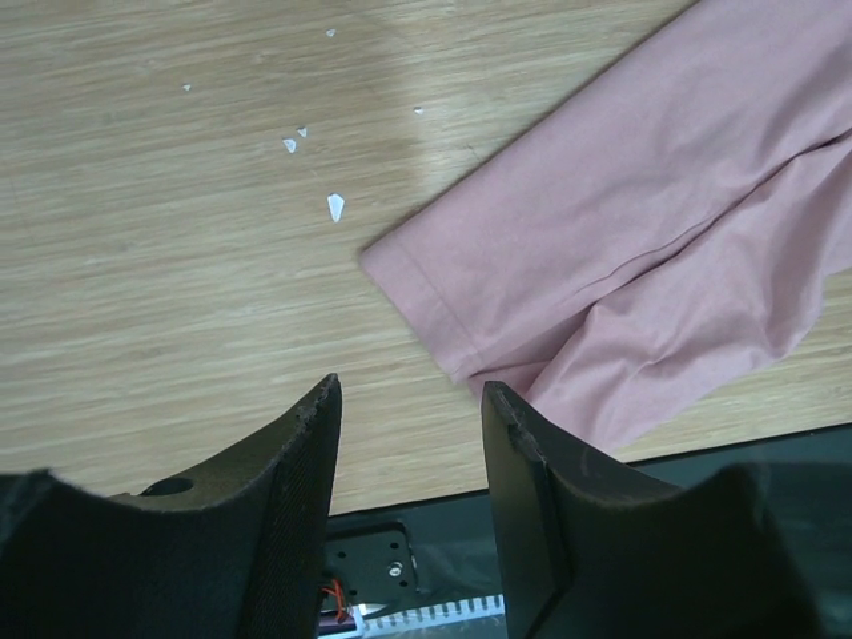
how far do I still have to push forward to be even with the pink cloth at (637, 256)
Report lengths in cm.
16.1
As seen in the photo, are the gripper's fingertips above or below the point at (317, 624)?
above
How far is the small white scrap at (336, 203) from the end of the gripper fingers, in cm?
18.6
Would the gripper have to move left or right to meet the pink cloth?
right
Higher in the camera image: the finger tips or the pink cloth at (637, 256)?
the pink cloth at (637, 256)
